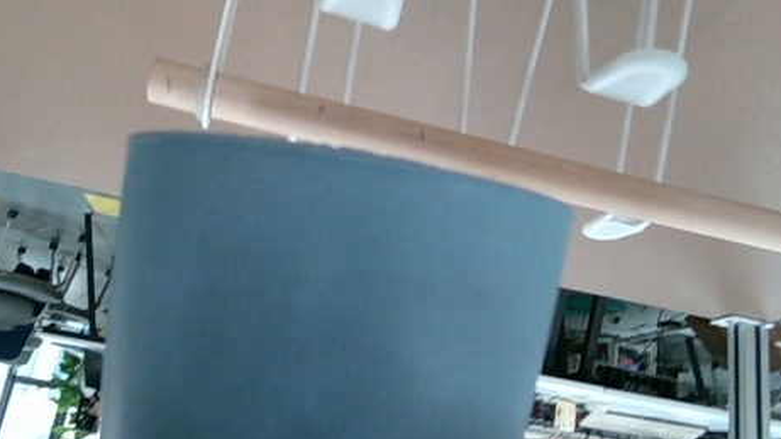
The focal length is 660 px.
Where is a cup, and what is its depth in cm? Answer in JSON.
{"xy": [321, 414], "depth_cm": 8.6}
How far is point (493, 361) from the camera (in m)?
0.09
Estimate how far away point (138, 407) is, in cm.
9.4
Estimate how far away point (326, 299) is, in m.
0.08
